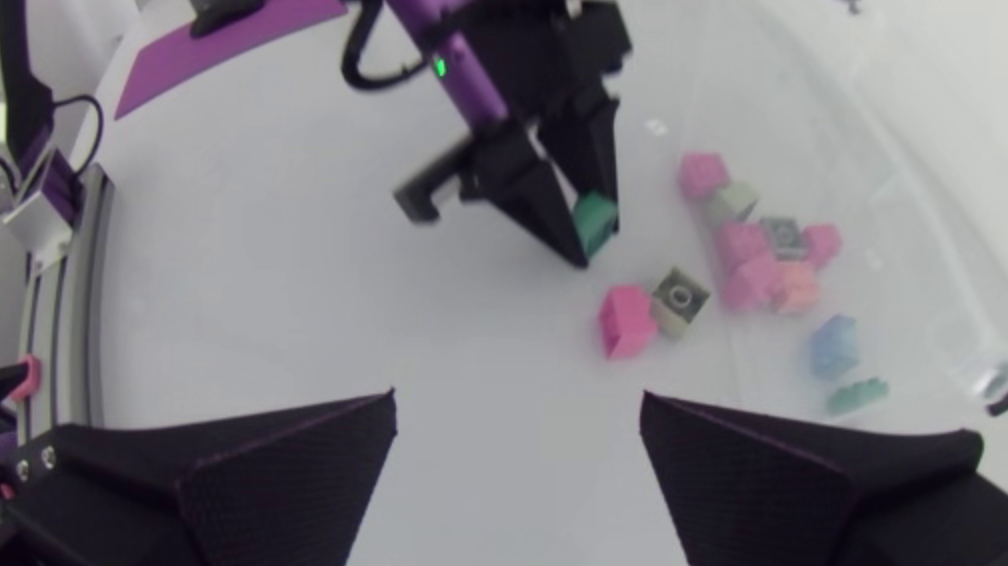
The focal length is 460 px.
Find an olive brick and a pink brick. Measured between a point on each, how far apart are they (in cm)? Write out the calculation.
Olive brick: at (683, 299), depth ≈ 26.5 cm
Pink brick: at (625, 321), depth ≈ 24.0 cm
Gap in the image plane ≈ 4.4 cm
Depth gap = 26.5 - 24.0 = 2.5 cm
Distance = sqrt(gap in the image plane^2 + depth gap^2) = sqrt(4.4^2 + 2.5^2) = 5.1 cm
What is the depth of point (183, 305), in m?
0.260
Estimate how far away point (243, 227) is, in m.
0.297
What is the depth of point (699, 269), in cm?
29.8
